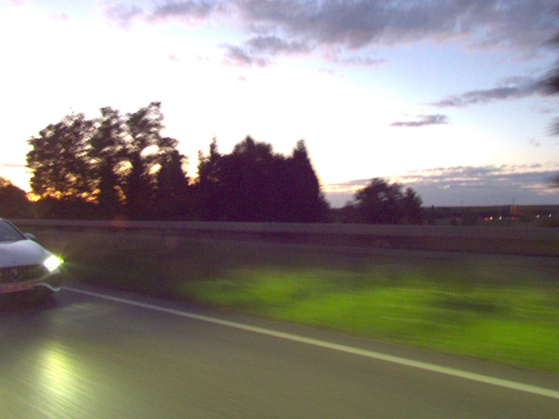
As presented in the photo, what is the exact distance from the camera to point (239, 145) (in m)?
37.2

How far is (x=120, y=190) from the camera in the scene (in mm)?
41663

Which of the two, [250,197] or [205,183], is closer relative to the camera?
[250,197]

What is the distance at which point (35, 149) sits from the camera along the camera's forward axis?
4505cm

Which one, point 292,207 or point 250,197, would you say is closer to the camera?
point 250,197

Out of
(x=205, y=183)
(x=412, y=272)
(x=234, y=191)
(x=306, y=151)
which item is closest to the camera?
(x=412, y=272)

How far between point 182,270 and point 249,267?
1.36m

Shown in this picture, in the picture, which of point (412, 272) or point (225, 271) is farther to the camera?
point (225, 271)

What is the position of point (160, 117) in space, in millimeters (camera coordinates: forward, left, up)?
(37933, 9658, 7242)

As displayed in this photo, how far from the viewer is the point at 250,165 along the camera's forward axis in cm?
3630

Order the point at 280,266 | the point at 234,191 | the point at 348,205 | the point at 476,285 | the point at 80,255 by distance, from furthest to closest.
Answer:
the point at 348,205, the point at 234,191, the point at 80,255, the point at 280,266, the point at 476,285

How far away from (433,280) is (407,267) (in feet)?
1.39

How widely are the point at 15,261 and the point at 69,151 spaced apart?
1371 inches

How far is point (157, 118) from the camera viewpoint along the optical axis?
38.4m

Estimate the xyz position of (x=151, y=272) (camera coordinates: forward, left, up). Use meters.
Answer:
(9.05, 2.46, -1.18)

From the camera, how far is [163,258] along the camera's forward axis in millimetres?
9827

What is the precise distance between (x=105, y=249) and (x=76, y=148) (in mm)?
35738

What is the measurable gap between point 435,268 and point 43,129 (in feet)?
134

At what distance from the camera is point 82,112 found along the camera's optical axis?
41.6 metres

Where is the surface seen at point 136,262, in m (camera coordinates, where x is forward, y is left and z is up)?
(9.98, 3.04, -1.10)

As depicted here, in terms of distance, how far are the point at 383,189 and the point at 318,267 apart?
5575 cm

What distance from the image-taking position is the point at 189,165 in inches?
1483

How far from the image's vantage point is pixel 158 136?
3914 centimetres
